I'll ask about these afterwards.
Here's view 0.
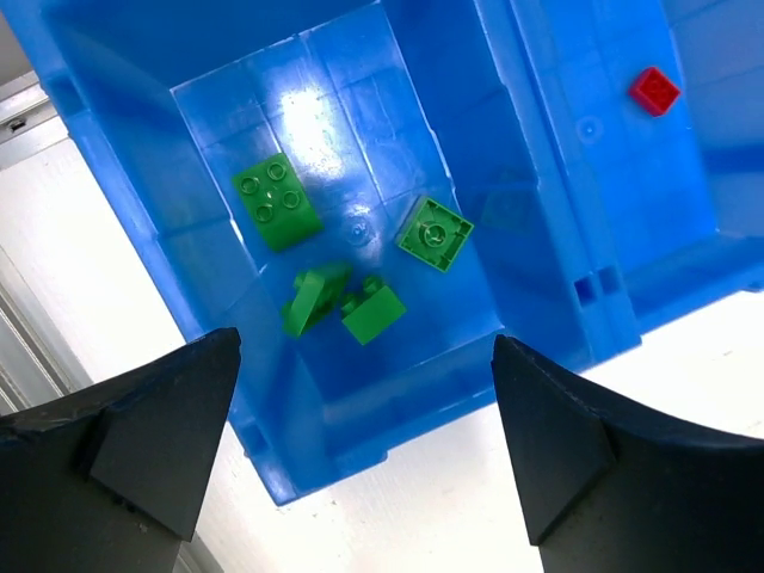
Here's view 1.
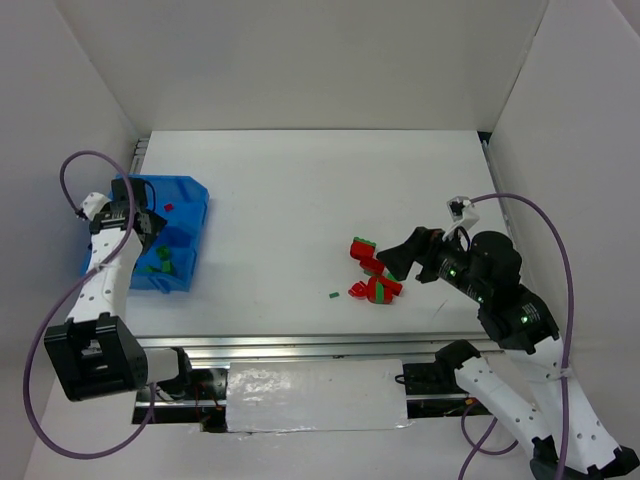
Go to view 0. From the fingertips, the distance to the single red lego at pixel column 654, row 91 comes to 24 cm.
